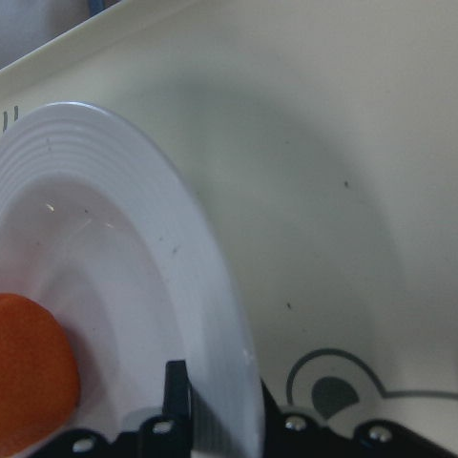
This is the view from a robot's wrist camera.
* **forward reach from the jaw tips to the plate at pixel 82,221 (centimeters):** 4.5
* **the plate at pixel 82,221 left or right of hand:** left
